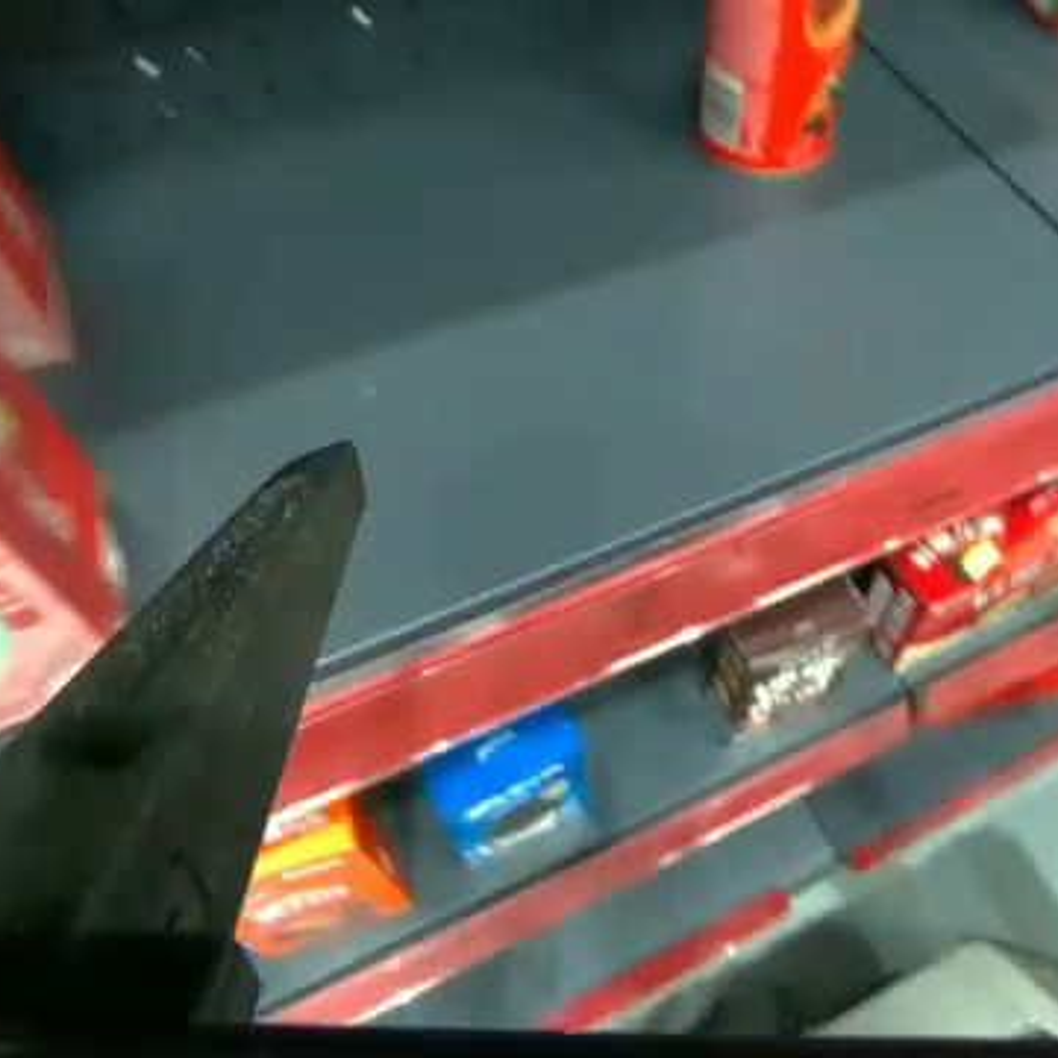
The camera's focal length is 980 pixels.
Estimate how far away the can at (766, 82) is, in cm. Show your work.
Actual span ~ 6.2 cm
Edges: (702, 77), (840, 89)
Span in the image = sqrt((840 - 702)**2 + (89 - 77)**2) = 139 px
Depth = focal length * actual span / span in the image = 980 * 6.2 / 139 = 43.7 cm
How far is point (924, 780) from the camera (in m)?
1.117
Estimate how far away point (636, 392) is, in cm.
38.7
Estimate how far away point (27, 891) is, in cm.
6.5
